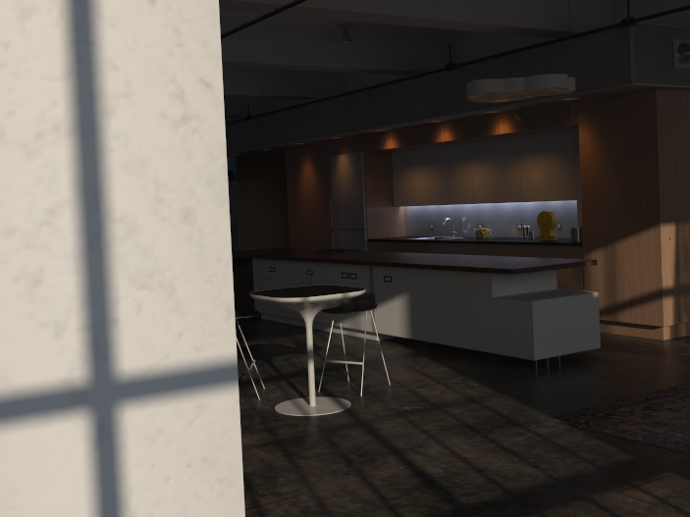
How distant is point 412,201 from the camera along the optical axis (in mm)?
13773

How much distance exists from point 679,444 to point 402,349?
169 inches

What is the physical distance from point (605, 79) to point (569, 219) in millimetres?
2626

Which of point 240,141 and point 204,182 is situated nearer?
point 204,182

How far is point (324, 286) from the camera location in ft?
24.1

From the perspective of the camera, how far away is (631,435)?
19.2ft

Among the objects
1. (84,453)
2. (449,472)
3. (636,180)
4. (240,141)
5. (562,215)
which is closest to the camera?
(84,453)

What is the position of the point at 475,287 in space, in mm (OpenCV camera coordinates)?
(1299, 291, 8671)

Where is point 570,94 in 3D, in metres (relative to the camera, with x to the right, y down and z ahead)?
(2.48, -1.80, 9.54)

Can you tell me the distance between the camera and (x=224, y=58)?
1069cm

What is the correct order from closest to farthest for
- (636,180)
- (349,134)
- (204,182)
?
(204,182)
(636,180)
(349,134)

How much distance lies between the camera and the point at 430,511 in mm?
4622

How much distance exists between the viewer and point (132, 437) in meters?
1.21

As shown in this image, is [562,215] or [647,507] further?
[562,215]

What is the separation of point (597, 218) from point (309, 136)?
5729 mm

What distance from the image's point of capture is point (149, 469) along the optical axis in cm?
122

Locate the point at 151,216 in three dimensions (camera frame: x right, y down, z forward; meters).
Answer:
(-0.27, -0.06, 1.21)

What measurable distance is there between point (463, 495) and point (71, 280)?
13.2ft

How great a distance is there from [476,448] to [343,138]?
30.3ft

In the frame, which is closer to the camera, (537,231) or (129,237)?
(129,237)

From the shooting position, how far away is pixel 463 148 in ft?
41.5

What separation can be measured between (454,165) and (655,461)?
8.00 m

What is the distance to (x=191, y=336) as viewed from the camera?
125 cm
